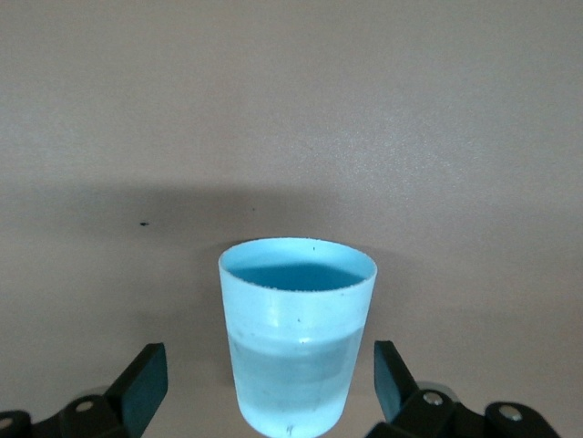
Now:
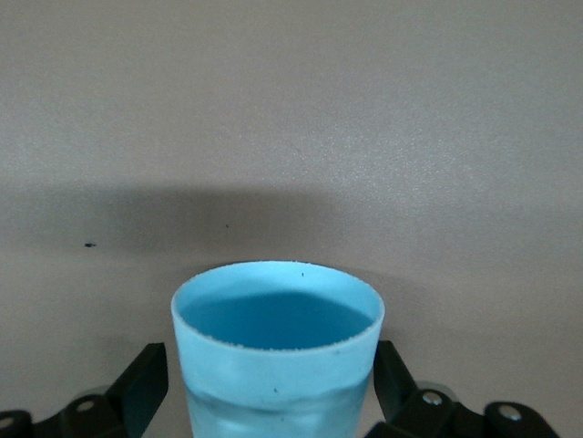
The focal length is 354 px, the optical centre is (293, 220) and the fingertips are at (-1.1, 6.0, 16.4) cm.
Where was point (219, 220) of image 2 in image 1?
[248, 205]
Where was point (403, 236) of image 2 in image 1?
[394, 219]
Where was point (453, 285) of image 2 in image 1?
[435, 258]
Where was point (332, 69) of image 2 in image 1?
[339, 84]
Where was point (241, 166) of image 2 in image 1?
[266, 161]
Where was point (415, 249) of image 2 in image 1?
[404, 229]
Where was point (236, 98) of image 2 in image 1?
[261, 106]
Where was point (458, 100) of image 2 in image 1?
[441, 109]
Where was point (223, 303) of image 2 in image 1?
[251, 270]
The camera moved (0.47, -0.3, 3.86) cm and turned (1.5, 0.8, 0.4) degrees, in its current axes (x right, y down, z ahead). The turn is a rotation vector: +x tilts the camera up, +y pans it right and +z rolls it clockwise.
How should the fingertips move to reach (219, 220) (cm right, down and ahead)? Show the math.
Match in image 1: (248, 205)
Lens distortion: small
Corrected for the turn = (248, 205) rotated by (-1.5, -0.8, -0.4) degrees = (243, 215)
Parallax in x = 243 - 219 = 24 px
Pixels from centre = 243 - 293 = -50 px
Depth = (focal length × move right - pixels from centre × move ahead) / parallax = (354 × 0.47 - (-50) × 3.86) / 24 = (166.38 - (-193)) / 24 = 359.38 / 24 = 15.0 cm
Right of the camera = (x - centre x) × depth / focal length = (219 - 293) × 15.0 / 354 = -3.1 cm
Down from the camera = (y - centre y) × depth / focal length = (220 - 220) × 15.0 / 354 = 0.0 cm
Offset = (right, down, depth) - fingertips = (-3.1, 0.0, 15.0) - (-1.1, 6.0, 16.4) = (-2.0, -6.0, -1.4) cm
Between the fingers? no
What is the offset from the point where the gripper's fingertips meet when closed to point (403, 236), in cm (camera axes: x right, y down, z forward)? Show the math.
Match in image 1: (394, 219)
Lens distortion: small
Corrected for the turn = (394, 219) rotated by (-1.5, -0.8, -0.4) degrees = (389, 228)
Parallax in x = 389 - 403 = -14 px
Pixels from centre = 389 - 293 = 96 px
Depth = (focal length × move right - pixels from centre × move ahead) / parallax = (354 × 0.47 - 96 × 3.86) / (-14) = (166.38 - 370.56) / (-14) = -204.18 / (-14) = 14.6 cm
Right of the camera = (x - centre x) × depth / focal length = (403 - 293) × 14.6 / 354 = 4.5 cm
Down from the camera = (y - centre y) × depth / focal length = (236 - 220) × 14.6 / 354 = 0.7 cm
Offset = (right, down, depth) - fingertips = (4.5, 0.7, 14.6) - (-1.1, 6.0, 16.4) = (5.6, -5.3, -1.8) cm
Between the fingers? no
